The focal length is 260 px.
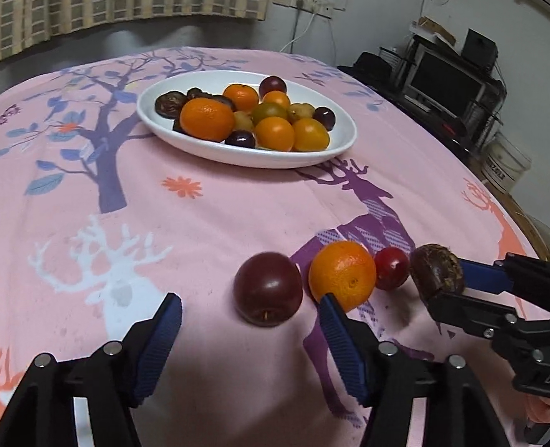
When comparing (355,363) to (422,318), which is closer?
(355,363)

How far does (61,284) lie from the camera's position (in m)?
0.116

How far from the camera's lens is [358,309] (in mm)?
160

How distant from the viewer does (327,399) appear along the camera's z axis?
11.5 centimetres

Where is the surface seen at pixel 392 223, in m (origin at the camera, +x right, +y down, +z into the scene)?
(0.113, -0.001, 0.228)

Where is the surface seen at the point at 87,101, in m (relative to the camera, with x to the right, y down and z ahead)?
(-0.264, -0.182, 0.265)

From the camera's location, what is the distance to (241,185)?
0.697 ft

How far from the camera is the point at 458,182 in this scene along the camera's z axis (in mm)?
332

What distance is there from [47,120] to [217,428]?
38.9cm

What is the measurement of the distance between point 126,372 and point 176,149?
209 millimetres

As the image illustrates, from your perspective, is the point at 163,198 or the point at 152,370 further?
the point at 163,198

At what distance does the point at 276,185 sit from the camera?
22.2 centimetres

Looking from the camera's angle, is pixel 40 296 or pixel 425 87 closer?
pixel 40 296

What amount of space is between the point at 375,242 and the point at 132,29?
1.038 metres

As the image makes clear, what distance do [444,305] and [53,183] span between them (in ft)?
1.001

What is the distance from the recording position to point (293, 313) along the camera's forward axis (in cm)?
13.4

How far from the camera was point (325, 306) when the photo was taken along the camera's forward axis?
0.365 ft

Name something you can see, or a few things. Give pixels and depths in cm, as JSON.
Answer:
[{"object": "small red tomato", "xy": [391, 268], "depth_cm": 16.2}, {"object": "mangosteen", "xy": [437, 270], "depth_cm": 12.0}, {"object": "white oval dish", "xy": [212, 151], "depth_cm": 19.1}, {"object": "dark red plum", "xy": [268, 289], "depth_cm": 12.1}]
